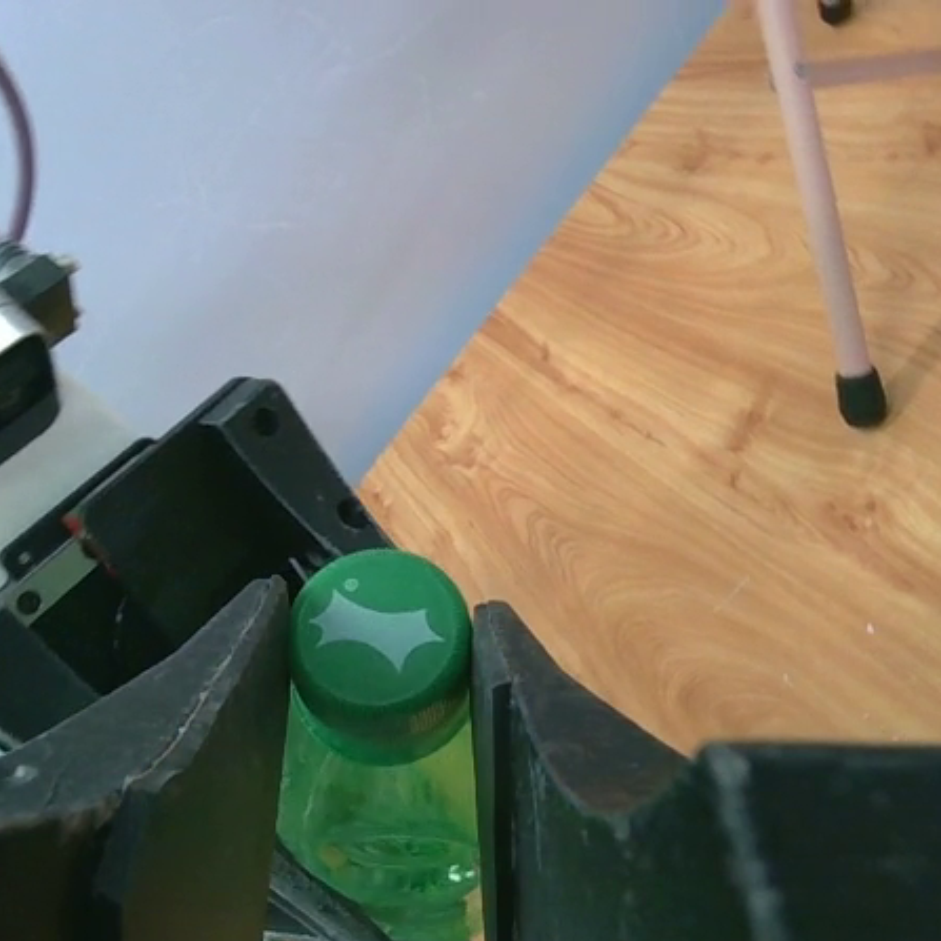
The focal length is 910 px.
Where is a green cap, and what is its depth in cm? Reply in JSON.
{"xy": [379, 615], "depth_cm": 14.1}
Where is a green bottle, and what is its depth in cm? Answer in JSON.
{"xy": [379, 779], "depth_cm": 16.2}
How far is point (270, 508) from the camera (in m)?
0.239
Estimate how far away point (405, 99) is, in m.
0.691
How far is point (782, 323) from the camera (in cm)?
49.1
